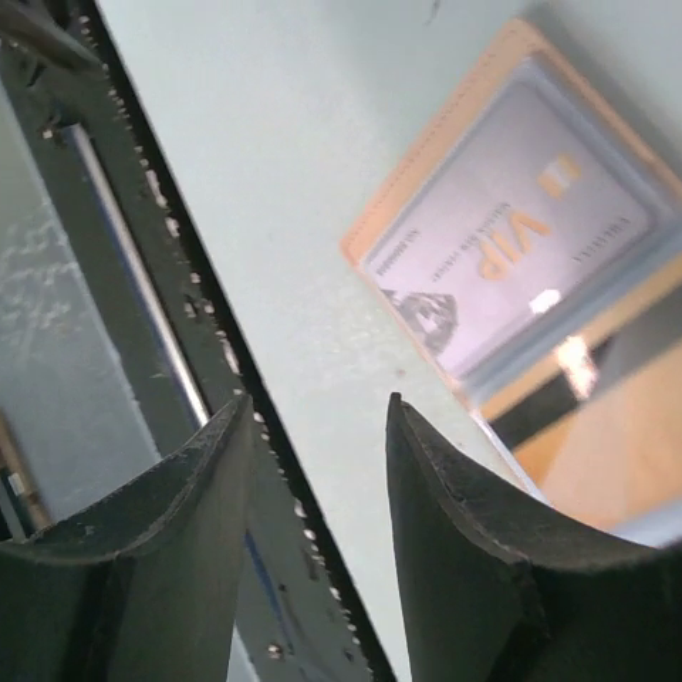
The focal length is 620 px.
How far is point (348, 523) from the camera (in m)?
0.299
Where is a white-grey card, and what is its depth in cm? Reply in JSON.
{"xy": [522, 216], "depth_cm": 19.4}
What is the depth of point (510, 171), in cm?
19.3
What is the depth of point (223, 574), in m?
0.100
